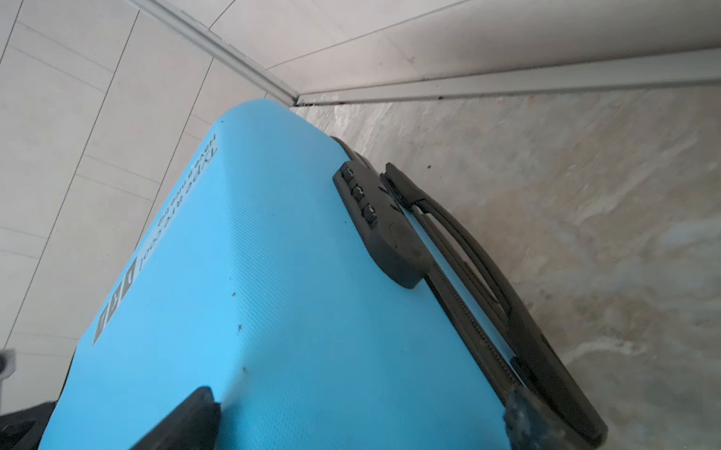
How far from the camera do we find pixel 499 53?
31.7cm

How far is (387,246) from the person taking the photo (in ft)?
0.425

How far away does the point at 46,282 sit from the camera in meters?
0.612

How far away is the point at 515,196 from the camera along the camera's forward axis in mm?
271

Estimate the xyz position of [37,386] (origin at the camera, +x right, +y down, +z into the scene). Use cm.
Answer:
(-68.4, 31.7, 65.5)

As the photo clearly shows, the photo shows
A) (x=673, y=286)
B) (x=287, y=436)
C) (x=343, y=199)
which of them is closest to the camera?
(x=287, y=436)

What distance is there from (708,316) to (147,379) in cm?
28.0

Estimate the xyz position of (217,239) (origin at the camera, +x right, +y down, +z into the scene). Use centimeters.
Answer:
(-6.1, 0.6, 13.3)

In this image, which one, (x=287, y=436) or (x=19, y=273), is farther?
(x=19, y=273)

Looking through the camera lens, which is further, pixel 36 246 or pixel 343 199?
pixel 36 246

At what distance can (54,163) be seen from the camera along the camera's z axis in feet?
1.868

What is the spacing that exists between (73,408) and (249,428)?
0.712ft

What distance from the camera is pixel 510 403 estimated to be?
9.0 centimetres

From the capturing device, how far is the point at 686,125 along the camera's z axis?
0.205 meters

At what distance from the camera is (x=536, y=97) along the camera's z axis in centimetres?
28.2

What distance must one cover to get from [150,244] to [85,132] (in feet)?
1.824

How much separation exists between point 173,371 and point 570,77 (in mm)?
338
